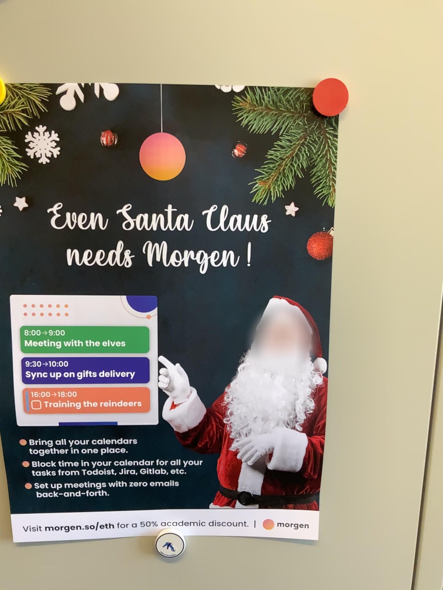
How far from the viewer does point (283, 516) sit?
0.49 m

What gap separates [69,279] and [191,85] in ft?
0.64

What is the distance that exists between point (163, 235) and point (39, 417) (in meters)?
0.20

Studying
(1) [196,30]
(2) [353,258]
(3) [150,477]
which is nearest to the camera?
(1) [196,30]

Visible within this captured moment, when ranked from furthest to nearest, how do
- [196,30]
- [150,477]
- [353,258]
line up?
[150,477] > [353,258] > [196,30]

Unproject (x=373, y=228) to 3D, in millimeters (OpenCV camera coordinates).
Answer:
(135, -53, 437)

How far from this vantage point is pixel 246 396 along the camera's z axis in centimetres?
45

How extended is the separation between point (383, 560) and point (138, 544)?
0.25 meters

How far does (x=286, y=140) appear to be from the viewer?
1.38 ft

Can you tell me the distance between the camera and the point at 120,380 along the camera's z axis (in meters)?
0.44

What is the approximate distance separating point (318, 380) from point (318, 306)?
0.07 metres

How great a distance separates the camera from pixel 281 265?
1.43ft

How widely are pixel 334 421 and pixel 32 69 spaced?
0.41 meters

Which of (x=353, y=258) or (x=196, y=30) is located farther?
(x=353, y=258)

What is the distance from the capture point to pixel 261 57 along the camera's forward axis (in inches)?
16.1

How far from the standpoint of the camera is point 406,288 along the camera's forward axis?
0.45 metres

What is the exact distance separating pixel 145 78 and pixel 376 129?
20 cm

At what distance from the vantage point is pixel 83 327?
0.44 metres

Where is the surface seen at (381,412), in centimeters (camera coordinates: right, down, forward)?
(15, 12, 47)

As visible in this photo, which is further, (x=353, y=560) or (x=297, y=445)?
(x=353, y=560)

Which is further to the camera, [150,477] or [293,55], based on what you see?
[150,477]

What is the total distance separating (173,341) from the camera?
1.44 ft

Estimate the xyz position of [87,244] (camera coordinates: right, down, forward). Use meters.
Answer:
(-0.11, -0.04, 0.43)
